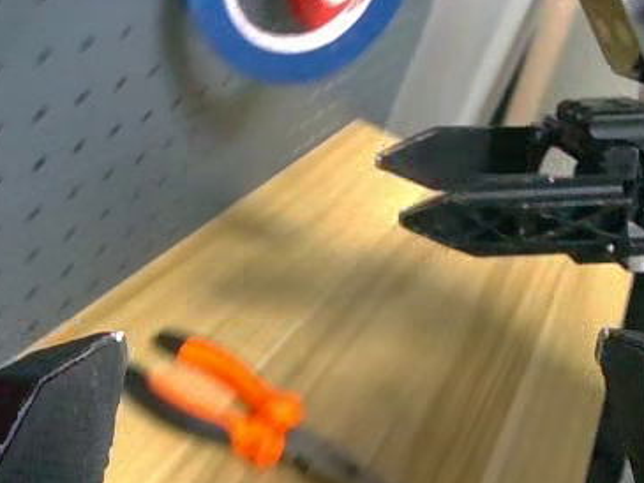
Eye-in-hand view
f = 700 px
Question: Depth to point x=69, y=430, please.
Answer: It's about 3.2 inches away.

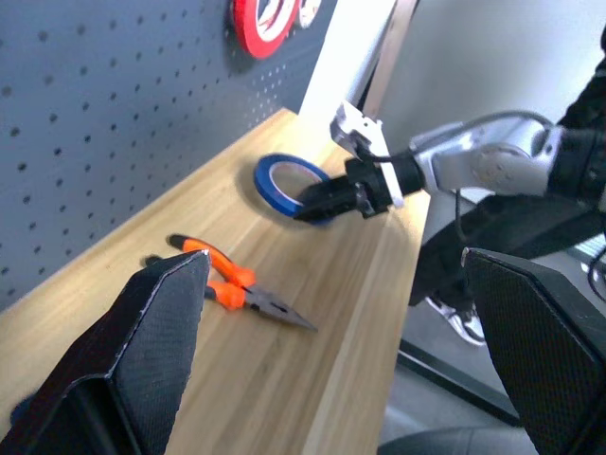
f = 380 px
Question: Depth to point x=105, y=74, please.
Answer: It's about 9.7 inches away.

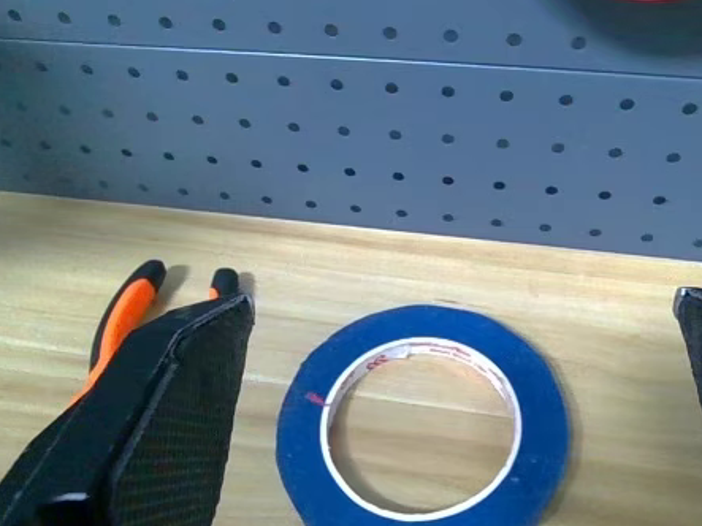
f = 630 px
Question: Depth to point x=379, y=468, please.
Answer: It's about 9.4 inches away.

